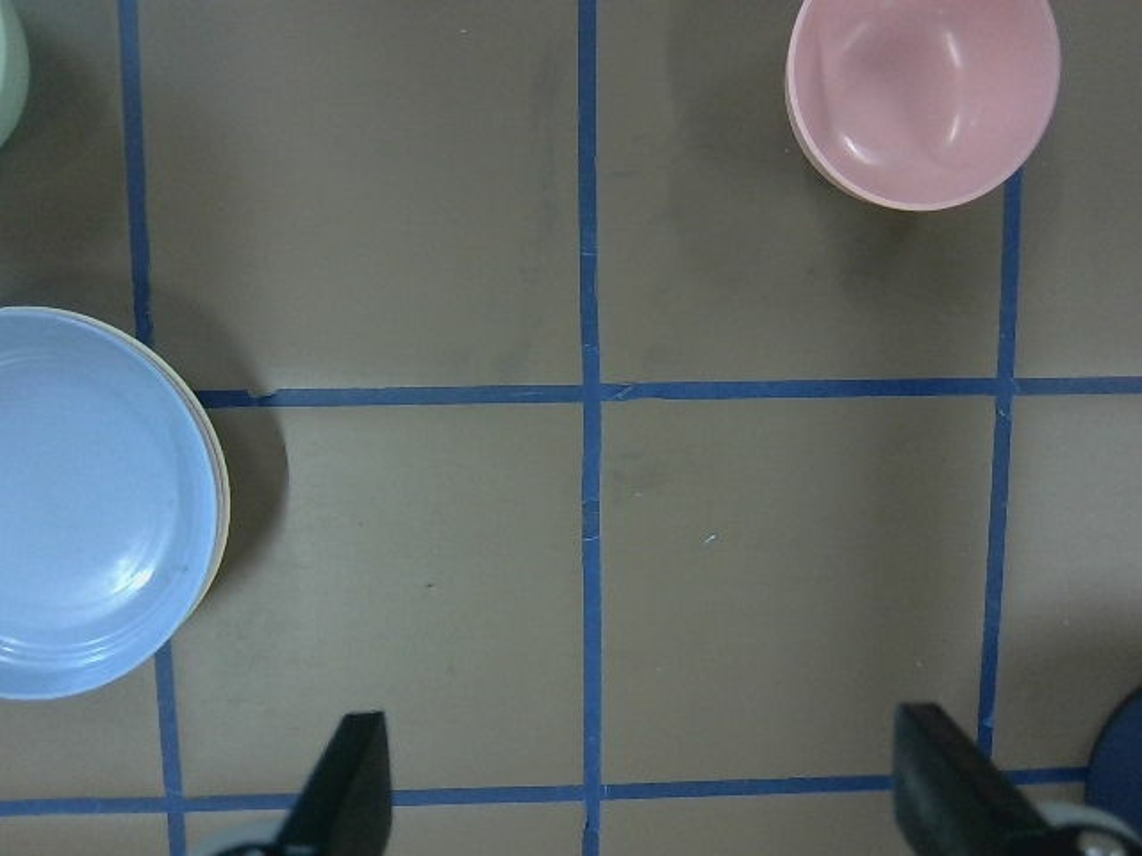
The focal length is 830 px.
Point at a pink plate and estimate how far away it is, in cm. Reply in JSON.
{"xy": [918, 98], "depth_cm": 45.0}
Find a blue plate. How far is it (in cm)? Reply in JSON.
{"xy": [113, 471], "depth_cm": 46.1}
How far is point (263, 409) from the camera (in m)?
0.47
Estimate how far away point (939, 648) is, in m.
0.49
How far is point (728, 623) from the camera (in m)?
0.48
